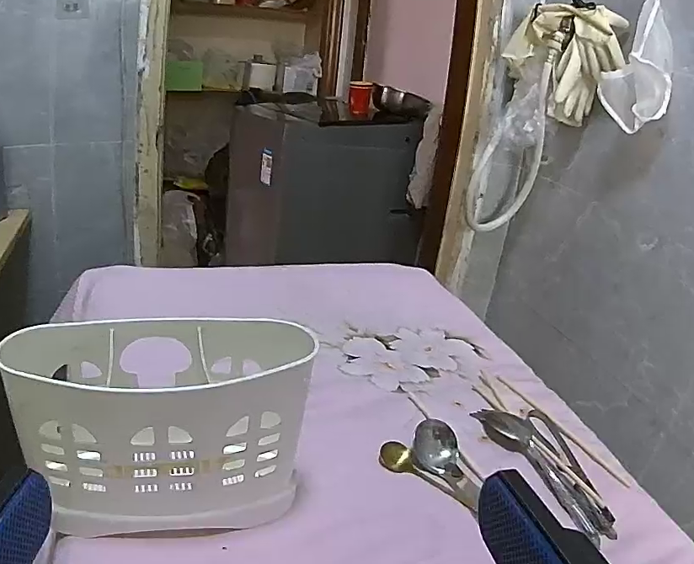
does the surface at (x=261, y=2) sit further than 90 cm away from the lens
(yes/no) Answer: yes
Guess how far the white slotted utensil holder near (x=155, y=421) is from the lens. If something is missing from the image, reply "none". Answer: Roughly 25.0 cm from the viewpoint.
